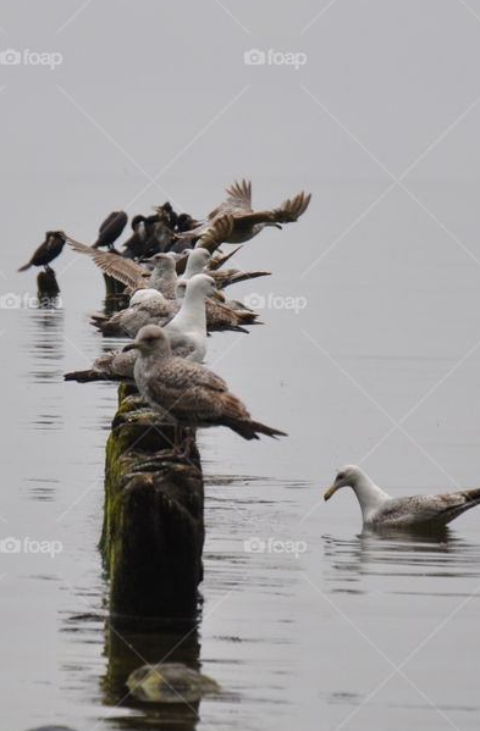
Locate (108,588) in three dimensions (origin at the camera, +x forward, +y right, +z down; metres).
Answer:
(15.36, -0.94, 1.60)

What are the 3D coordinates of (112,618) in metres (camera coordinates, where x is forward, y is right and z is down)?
(14.24, -0.84, 1.68)

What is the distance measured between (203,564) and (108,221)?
23024mm

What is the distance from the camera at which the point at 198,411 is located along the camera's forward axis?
573 inches

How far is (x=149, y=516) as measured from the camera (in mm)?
13856

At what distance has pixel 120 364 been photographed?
632 inches

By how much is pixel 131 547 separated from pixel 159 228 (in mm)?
21621

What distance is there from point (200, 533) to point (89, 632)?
3.42ft

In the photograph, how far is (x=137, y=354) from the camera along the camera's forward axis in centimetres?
1531

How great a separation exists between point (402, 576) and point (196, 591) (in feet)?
9.24

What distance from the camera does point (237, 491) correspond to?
20.8 m

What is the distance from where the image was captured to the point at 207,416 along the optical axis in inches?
572

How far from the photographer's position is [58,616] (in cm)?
1436

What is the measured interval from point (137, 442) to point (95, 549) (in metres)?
2.45

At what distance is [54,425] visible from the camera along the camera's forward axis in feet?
83.9

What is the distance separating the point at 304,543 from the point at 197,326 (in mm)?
2441

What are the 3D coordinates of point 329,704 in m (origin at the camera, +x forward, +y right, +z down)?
(12.27, 0.51, 1.94)

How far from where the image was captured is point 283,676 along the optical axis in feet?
42.3
